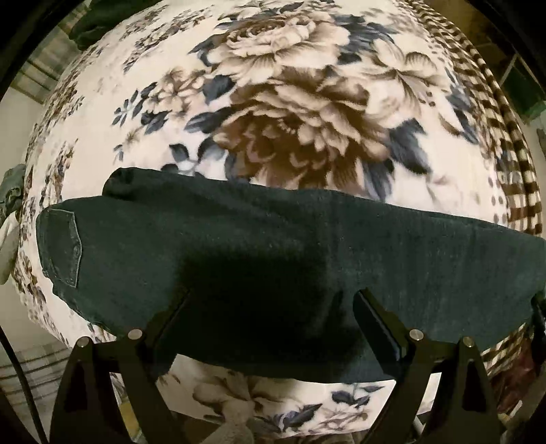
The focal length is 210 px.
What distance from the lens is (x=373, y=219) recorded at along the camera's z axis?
5.29 inches

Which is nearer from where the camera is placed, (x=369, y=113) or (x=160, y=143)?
(x=369, y=113)

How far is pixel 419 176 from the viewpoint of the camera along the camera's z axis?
14.0cm

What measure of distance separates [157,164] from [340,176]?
17.4 cm

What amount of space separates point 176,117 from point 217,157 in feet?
0.264

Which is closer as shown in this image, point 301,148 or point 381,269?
point 381,269

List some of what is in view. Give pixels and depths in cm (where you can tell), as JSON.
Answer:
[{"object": "back pocket", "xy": [59, 246]}, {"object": "floral blanket", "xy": [290, 102], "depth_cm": 16.2}]

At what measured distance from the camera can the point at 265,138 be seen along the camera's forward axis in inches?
6.42

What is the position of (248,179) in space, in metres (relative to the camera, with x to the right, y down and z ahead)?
(-0.021, -0.041, 0.162)

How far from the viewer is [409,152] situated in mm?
142

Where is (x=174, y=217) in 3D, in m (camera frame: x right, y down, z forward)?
(-0.083, -0.011, 0.158)

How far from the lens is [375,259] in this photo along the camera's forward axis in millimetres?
132

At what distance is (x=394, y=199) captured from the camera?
143 millimetres

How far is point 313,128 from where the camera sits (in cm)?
15.7

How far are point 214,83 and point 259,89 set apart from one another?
0.058m

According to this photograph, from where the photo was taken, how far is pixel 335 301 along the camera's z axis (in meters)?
0.136

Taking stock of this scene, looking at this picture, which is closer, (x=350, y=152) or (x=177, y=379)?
(x=350, y=152)

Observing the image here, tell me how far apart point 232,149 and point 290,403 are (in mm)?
259
